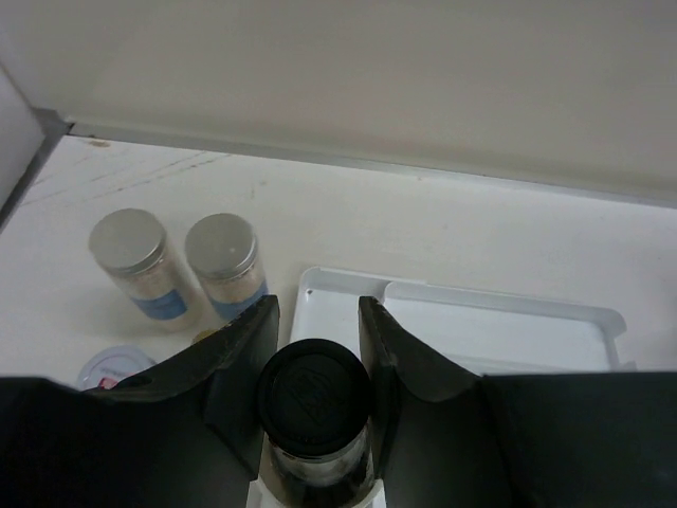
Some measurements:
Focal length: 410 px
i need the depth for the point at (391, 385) approximately 2.8 in
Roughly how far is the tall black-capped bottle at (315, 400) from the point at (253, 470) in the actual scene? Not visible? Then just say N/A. approximately 1.0 in
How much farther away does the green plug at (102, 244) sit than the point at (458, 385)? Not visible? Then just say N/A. N/A
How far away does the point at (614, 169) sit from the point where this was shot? approximately 22.3 in
